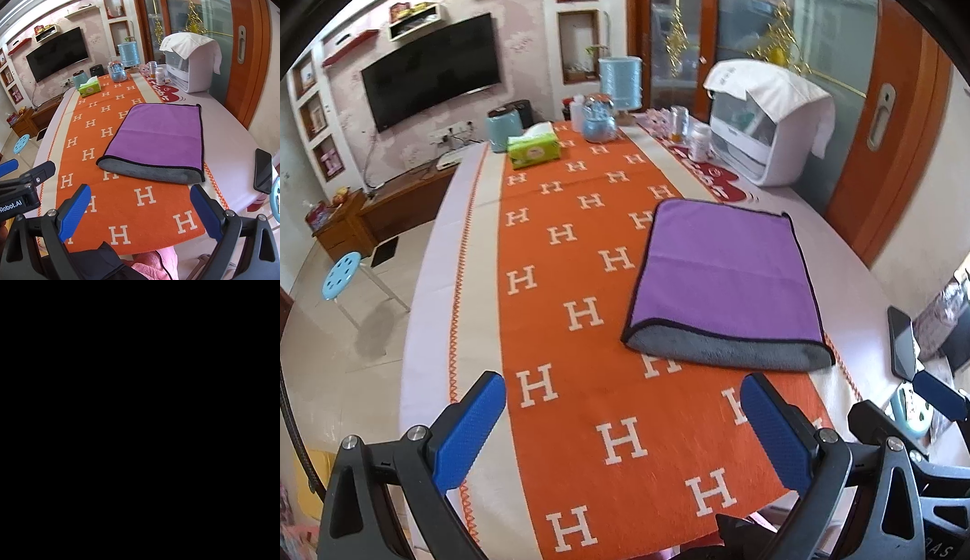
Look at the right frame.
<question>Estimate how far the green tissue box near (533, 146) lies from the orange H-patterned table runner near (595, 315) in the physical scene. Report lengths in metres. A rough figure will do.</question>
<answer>About 0.51 metres</answer>
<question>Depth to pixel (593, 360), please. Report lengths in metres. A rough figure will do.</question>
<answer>About 0.32 metres</answer>
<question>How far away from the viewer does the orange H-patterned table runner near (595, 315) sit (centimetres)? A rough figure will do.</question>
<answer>About 37 centimetres</answer>
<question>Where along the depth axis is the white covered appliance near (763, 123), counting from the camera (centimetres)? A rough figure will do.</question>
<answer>About 50 centimetres</answer>
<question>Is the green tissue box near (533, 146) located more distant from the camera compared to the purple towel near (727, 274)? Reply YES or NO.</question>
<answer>YES</answer>
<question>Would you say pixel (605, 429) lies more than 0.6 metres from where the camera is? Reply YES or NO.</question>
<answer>NO</answer>
